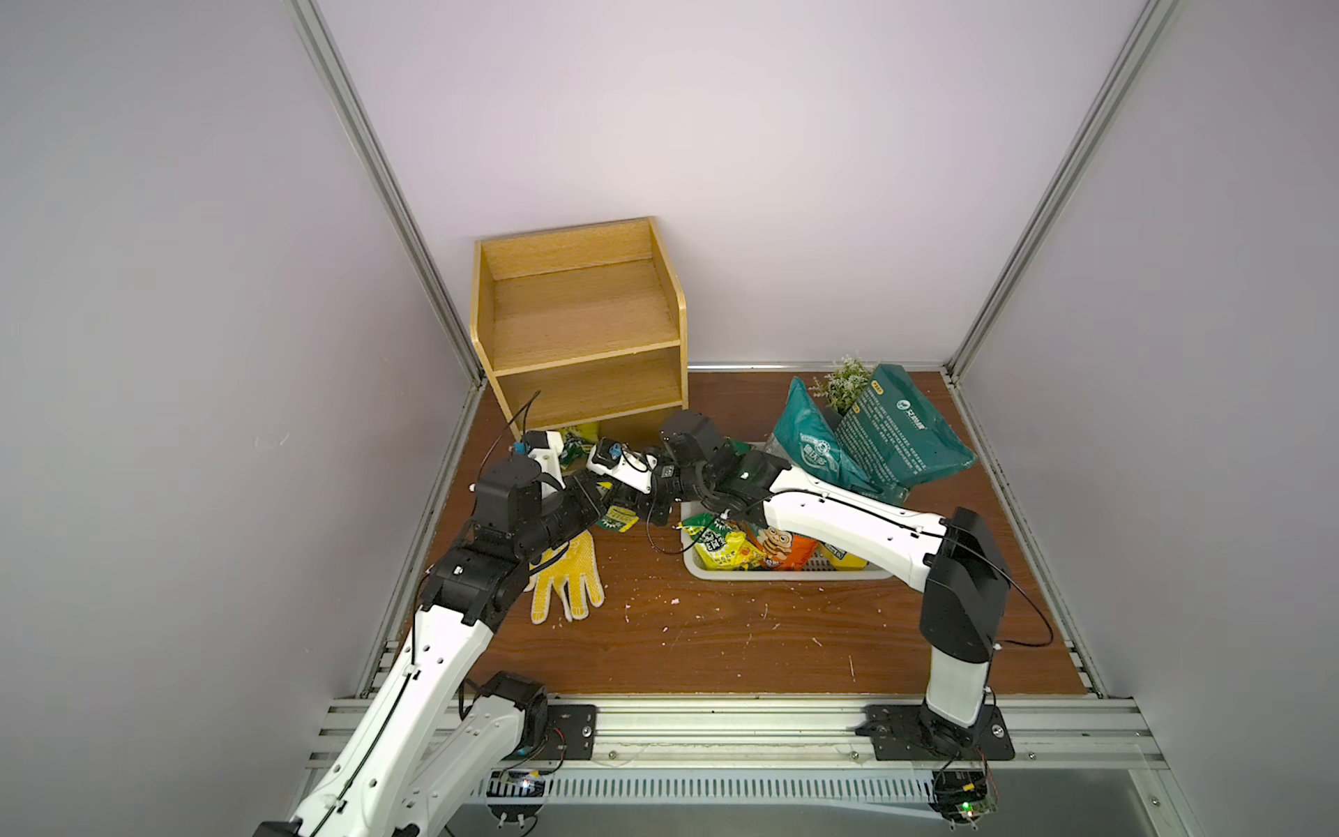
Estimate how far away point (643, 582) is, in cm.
90.6
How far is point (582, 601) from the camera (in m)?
0.88
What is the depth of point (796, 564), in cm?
85.9
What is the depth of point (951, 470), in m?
0.71
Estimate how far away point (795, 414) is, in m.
0.81
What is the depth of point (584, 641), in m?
0.84
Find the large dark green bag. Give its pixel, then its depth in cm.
(895, 436), 77.5 cm
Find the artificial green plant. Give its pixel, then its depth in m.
(842, 387), 0.964 m
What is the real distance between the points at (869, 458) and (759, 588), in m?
0.30
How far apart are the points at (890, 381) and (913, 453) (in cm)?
13.8
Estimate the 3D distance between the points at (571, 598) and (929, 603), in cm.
59.9
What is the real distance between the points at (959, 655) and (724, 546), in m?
0.40
